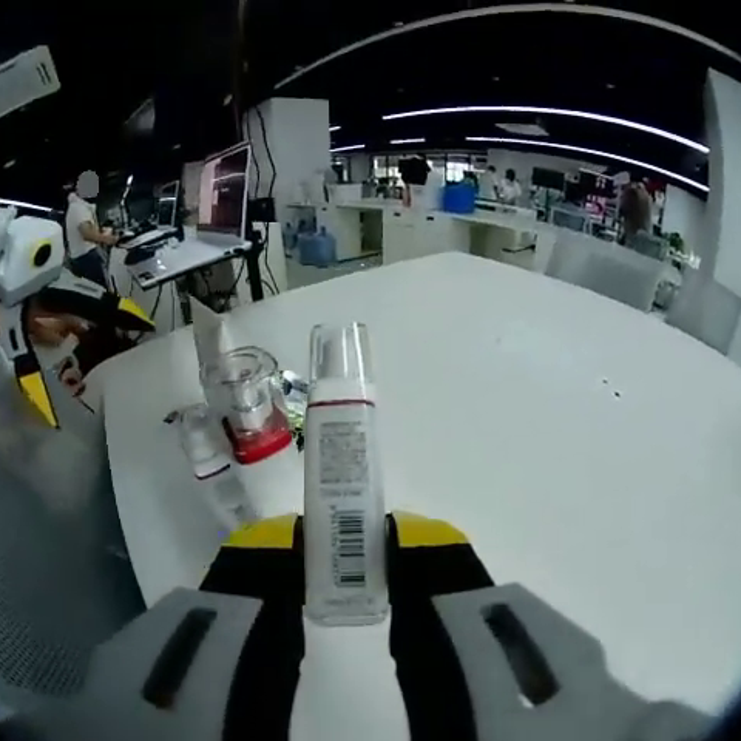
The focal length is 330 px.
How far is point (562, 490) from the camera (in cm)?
25.4
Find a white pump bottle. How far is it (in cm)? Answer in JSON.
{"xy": [341, 463], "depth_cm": 11.0}
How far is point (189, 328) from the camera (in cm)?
61.9
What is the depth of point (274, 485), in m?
0.29
